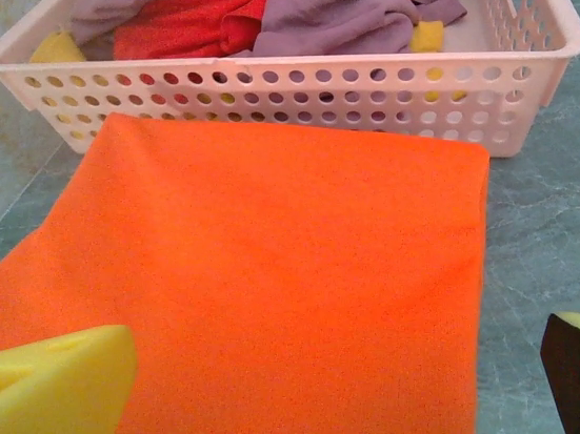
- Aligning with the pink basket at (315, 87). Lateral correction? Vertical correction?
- Left: 0.013 m, up: 0.020 m.
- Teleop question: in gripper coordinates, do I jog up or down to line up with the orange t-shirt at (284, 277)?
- Down.
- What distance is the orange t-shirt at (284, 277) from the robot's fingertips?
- 0.073 m.
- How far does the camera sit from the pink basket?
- 0.228 m.
